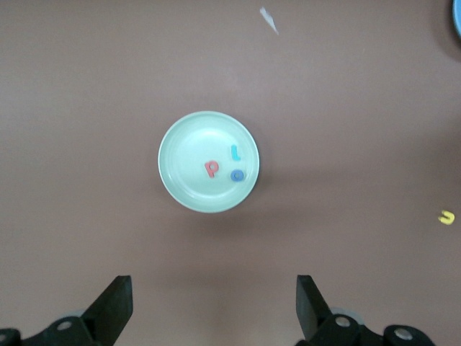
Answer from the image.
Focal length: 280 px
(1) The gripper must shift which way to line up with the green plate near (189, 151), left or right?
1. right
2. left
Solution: 2
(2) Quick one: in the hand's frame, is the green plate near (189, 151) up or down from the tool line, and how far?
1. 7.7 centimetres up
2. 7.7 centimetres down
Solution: 1
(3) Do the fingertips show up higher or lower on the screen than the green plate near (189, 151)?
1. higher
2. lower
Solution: 2
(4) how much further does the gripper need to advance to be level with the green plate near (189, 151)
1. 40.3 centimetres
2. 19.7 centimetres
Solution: 1
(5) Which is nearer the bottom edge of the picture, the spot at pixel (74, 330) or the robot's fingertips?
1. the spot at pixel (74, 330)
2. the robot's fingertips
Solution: 1
